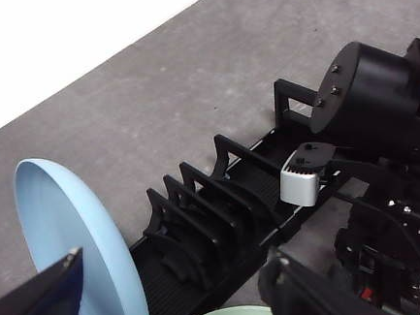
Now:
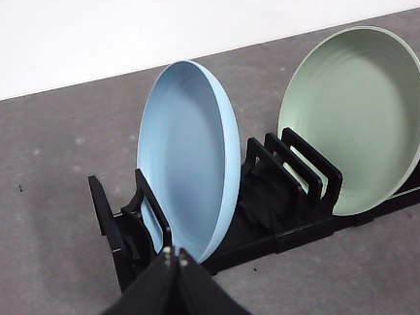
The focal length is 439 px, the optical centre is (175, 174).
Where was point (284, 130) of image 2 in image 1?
[180, 165]
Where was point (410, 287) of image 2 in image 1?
hidden
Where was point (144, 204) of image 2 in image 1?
hidden
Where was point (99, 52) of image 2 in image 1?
out of view
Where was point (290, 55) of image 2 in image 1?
[166, 49]
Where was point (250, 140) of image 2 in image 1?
[150, 191]
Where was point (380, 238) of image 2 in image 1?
[313, 248]
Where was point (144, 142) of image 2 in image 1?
[33, 238]
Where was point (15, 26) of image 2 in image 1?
out of view
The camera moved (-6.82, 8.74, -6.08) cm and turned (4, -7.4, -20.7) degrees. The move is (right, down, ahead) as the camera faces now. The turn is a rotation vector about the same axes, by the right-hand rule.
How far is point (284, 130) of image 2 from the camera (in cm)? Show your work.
Match in image 1: (180, 165)
Lens distortion: small
Corrected for the turn = (180, 165) rotated by (-4, 7.4, 20.7) degrees = (233, 208)
Shift in y = 208 - 130 = 78 px
Pixels from centre = 208 - 174 = 34 px
Depth = (focal length * move down - pixels from centre * move ahead) / shift = (439 * 8.74 - 34 * (-6.08)) / 78 = (3836.86 - (-206.72)) / 78 = 4043.58 / 78 = 51.8 cm
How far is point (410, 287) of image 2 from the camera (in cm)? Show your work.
Match in image 1: hidden, so can't triangulate
Depth ~ 42.1 cm
